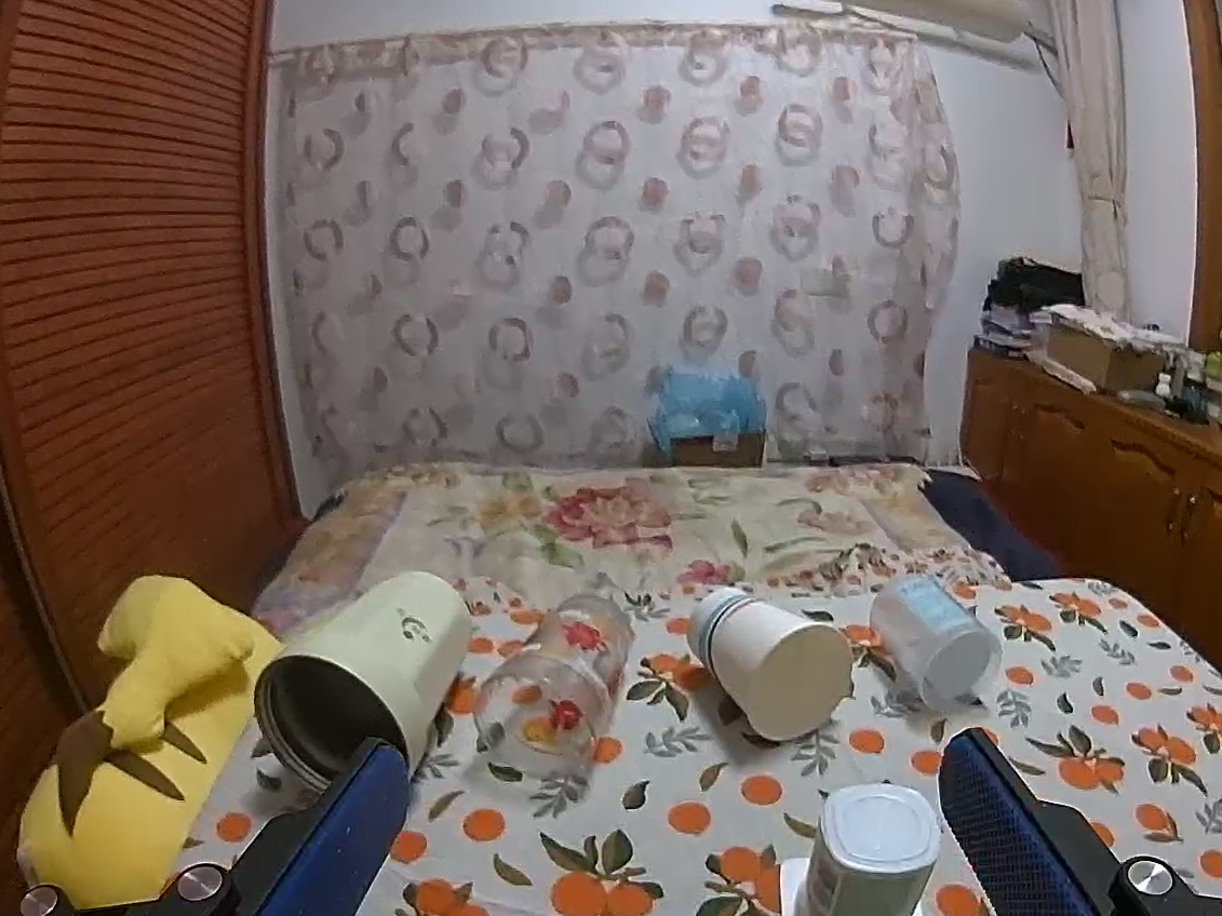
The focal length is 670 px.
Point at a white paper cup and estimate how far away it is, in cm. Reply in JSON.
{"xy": [781, 664], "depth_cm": 33.9}
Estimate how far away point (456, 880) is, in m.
0.266
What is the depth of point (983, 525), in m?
1.311
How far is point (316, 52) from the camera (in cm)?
153.1
